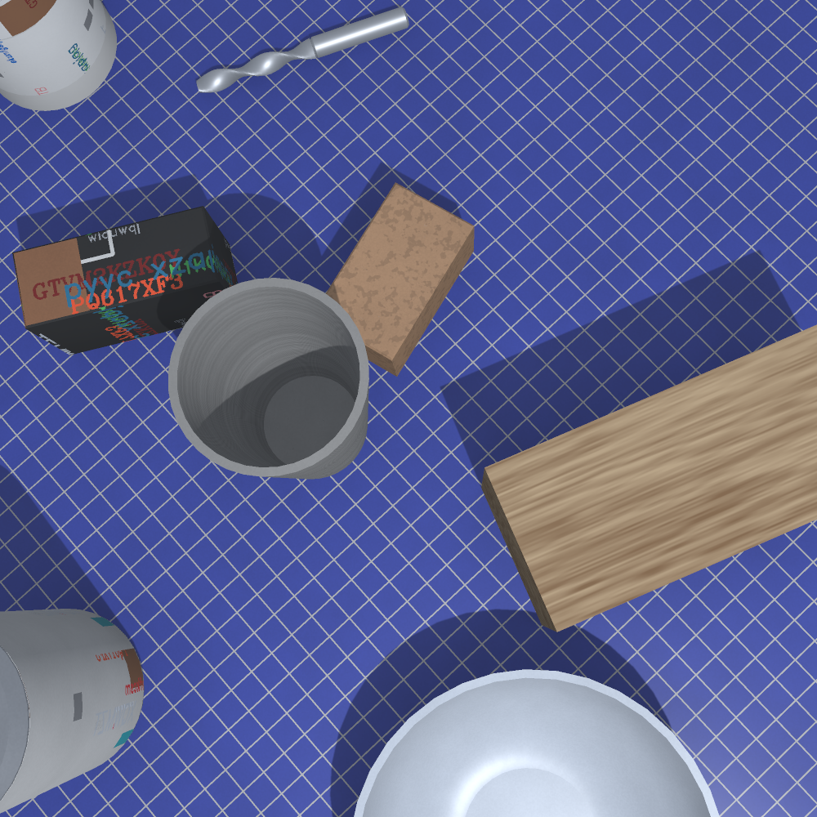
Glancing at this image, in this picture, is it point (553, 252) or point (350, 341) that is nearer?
point (350, 341)

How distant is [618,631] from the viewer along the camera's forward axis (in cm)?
42.0

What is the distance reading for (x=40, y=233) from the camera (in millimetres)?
463

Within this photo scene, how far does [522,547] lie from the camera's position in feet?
1.17

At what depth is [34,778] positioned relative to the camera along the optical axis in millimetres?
326

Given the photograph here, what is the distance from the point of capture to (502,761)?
1.344ft

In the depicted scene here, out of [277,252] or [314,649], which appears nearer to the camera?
[314,649]

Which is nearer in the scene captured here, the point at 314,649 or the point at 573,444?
the point at 573,444

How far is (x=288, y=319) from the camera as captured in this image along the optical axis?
0.38 m

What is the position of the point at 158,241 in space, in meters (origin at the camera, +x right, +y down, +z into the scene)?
(-0.098, -0.066, 0.408)

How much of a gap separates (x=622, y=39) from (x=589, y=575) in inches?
9.83

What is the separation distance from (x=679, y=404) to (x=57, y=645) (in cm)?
22.9

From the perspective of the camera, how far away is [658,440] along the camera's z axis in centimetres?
36.0

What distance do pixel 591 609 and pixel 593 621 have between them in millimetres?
73

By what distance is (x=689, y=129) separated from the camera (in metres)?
0.46

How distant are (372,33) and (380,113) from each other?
0.116 ft

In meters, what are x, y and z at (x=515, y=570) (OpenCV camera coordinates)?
(0.044, 0.066, 0.426)
